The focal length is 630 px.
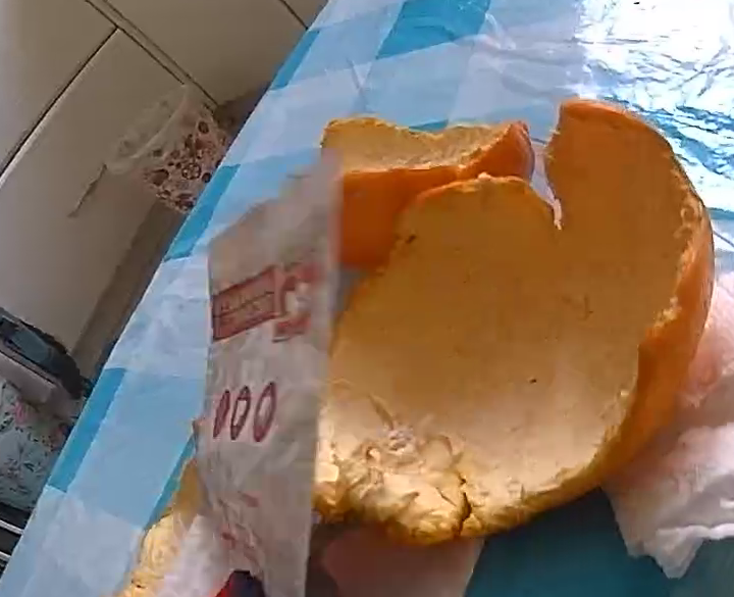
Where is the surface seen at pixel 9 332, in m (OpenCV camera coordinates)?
(-0.557, 0.032, 0.874)

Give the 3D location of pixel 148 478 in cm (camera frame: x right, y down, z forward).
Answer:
(-7.7, 6.2, 20.4)

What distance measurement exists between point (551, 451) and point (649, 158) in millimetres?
61

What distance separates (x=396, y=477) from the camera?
12.7cm

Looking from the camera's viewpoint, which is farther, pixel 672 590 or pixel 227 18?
pixel 227 18

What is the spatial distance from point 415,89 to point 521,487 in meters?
0.193

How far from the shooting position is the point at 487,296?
138mm

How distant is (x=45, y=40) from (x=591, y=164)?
4.487 feet

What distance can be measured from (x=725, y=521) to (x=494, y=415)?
52 millimetres

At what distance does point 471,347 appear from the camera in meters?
0.137

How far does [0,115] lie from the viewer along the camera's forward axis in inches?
42.08

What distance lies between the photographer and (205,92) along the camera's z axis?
4.761 ft

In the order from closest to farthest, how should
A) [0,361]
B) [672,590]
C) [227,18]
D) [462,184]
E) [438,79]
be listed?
1. [672,590]
2. [462,184]
3. [438,79]
4. [0,361]
5. [227,18]

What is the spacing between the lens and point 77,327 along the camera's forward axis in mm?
1190

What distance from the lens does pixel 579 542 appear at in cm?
11.6

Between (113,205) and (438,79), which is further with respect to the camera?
(113,205)

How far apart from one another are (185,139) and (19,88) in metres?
0.400

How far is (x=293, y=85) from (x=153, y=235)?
3.613ft

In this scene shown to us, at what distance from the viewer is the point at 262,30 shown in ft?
4.090

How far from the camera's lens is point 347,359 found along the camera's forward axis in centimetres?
15.3

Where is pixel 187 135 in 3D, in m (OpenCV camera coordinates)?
(-0.317, -0.310, 1.098)

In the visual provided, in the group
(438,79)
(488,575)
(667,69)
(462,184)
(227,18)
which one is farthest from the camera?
(227,18)

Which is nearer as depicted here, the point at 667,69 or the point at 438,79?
the point at 667,69
